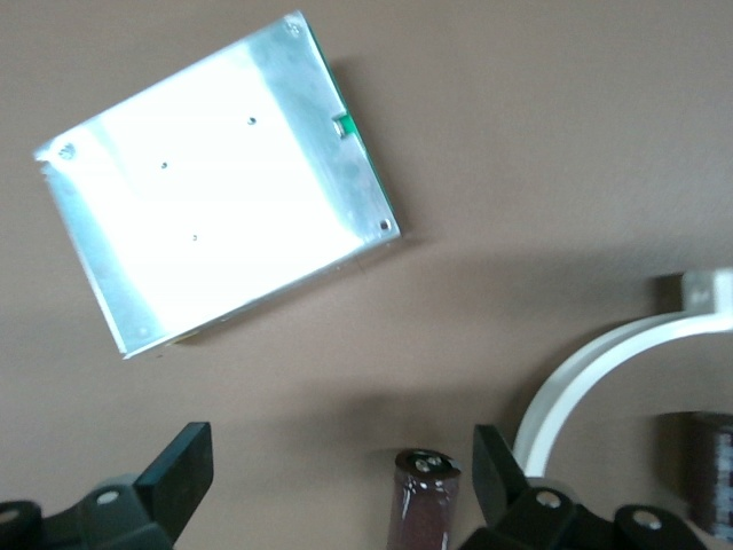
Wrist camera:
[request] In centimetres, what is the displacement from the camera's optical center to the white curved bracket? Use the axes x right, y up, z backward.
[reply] [8.5, -4.4, -18.5]
